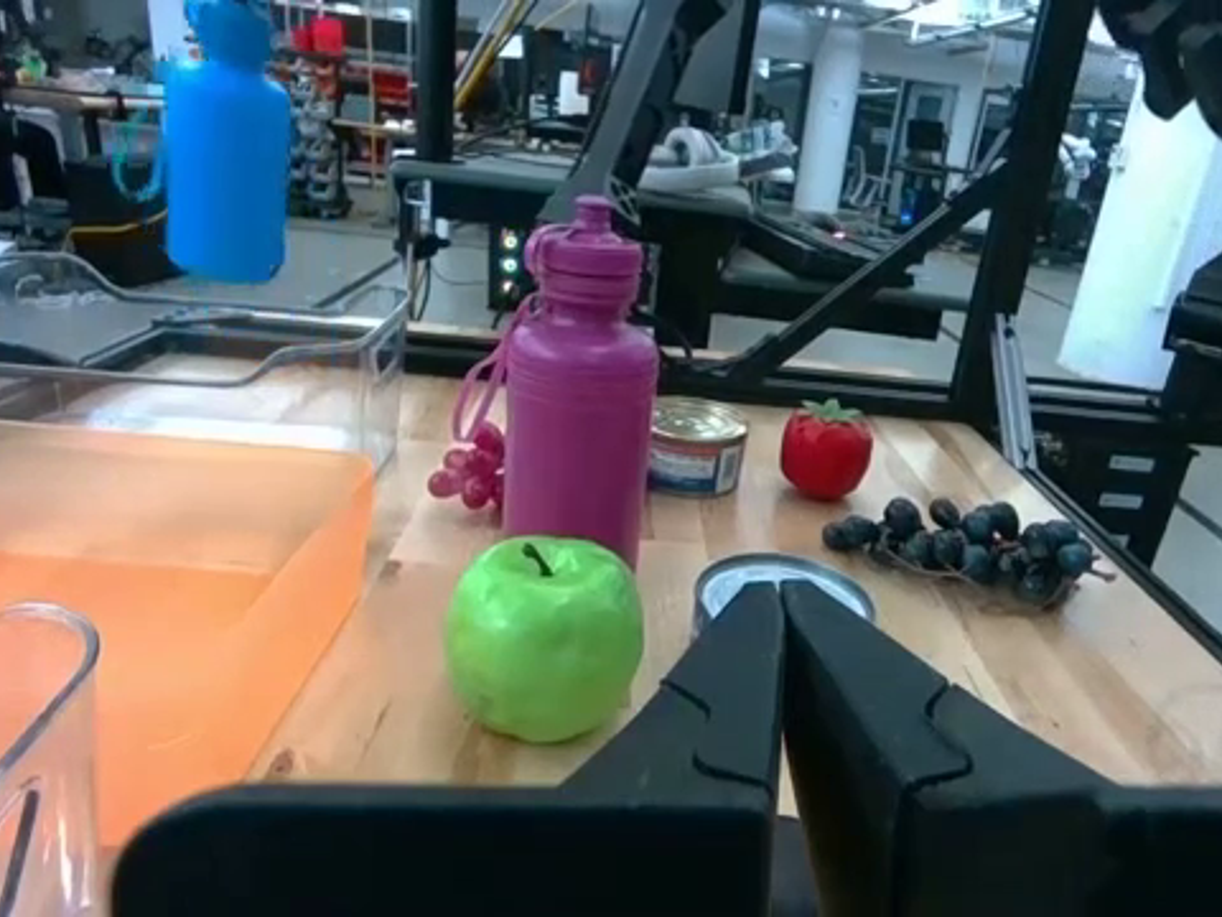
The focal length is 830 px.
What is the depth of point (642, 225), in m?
1.076
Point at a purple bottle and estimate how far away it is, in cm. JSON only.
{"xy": [576, 355], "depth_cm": 38.3}
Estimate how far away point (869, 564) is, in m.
0.500
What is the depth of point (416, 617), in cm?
39.8
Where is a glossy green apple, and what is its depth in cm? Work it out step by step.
Position in the image: (540, 627)
Opposite edges: (543, 538), (543, 742)
Size in the image = 742 - 538 = 204 px
True size ≈ 7.9 cm
Depth = focal length * true size / size in the image = 830 * 7.9 / 204 = 32.1 cm
